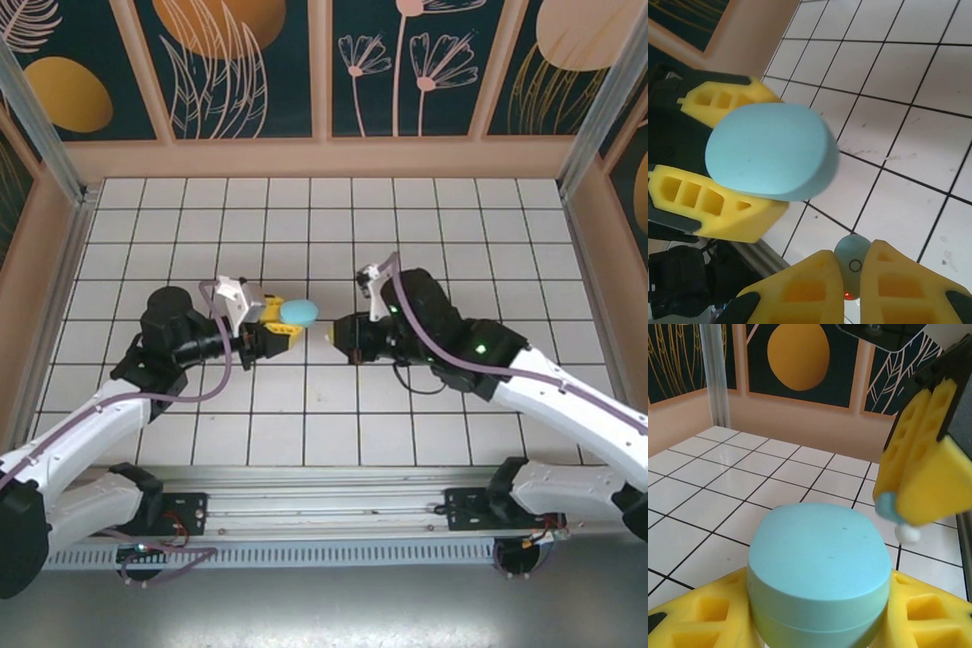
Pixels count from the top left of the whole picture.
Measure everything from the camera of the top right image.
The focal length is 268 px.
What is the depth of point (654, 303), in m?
0.332
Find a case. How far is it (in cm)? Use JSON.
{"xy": [771, 152], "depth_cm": 10.4}
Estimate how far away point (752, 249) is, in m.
0.474
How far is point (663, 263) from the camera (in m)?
0.362
